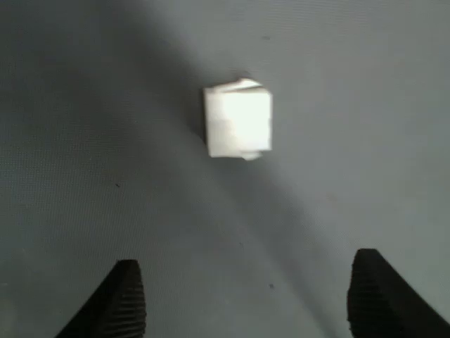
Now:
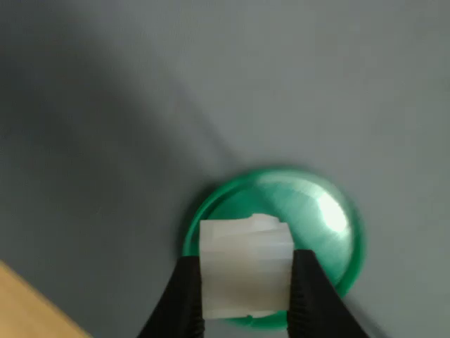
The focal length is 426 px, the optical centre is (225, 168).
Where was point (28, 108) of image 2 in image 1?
out of view
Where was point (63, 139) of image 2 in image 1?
out of view
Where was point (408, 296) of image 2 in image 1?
out of view
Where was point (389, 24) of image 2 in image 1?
[200, 255]
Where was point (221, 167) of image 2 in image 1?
out of view
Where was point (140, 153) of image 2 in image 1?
out of view
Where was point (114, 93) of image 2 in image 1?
out of view
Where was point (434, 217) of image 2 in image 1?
out of view
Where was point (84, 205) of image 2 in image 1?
out of view
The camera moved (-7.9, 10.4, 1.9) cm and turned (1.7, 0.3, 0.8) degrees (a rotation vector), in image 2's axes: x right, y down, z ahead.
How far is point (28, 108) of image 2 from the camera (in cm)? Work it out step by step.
Same point in image 1: out of view, so can't triangulate
Estimated depth ≈ 17.1 cm
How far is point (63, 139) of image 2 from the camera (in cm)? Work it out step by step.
Same point in image 1: out of view, so can't triangulate
Estimated depth ≈ 17.7 cm
